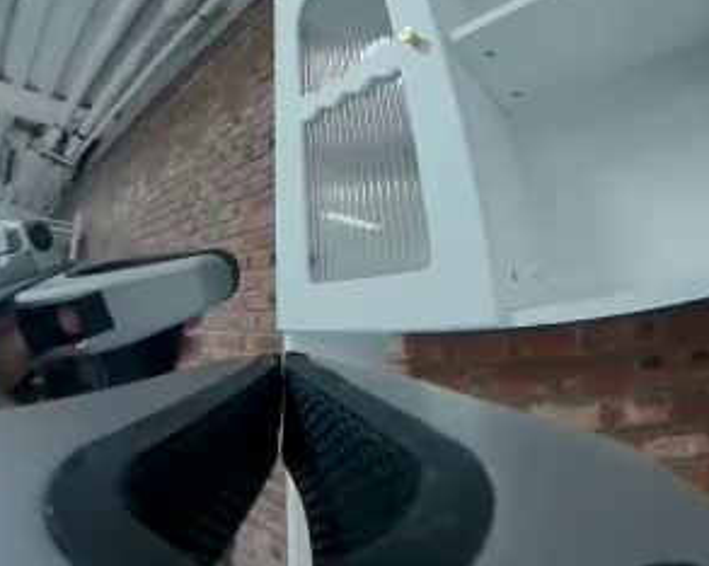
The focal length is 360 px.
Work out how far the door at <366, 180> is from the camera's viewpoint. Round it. About 46 centimeters.
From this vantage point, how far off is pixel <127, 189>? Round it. About 185 centimeters.
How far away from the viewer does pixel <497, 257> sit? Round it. About 35 centimeters.
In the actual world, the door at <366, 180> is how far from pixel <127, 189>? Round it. About 198 centimeters.
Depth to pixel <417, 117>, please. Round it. About 38 centimeters.
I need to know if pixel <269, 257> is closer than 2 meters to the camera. Yes.
